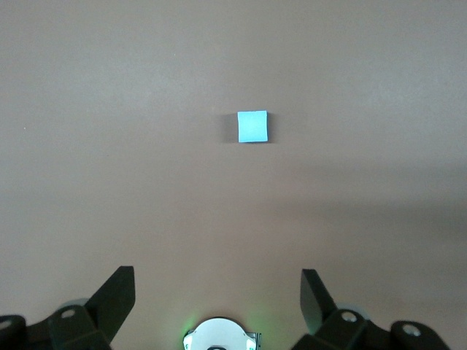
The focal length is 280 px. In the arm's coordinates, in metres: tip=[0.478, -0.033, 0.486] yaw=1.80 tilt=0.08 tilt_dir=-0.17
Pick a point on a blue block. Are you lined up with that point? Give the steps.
Blue block: at (253, 126)
Going straight down, the gripper lands at: (238, 170)
Offset right in the image ≈ 0.034 m
Offset up in the image ≈ 0.097 m
Image right, in the arm's axes = (cos(yaw), sin(yaw)) = (cos(1.80), sin(1.80)) = (-0.227, 0.974)
Image up, in the arm's axes = (-sin(yaw), cos(yaw)) = (-0.974, -0.227)
Move = offset right × image right + offset up × image up = 0.034 × (-0.227, 0.974) + 0.097 × (-0.974, -0.227) = (-0.102, 0.011) m
Goal = tip + move = (0.478, -0.033) + (-0.102, 0.011) = (0.376, -0.022) m
Length of the move = √((-0.102)² + 0.011²) = 0.103 m
Lined up (within 0.02 m)? 0.103 ≥ 0.02, so no
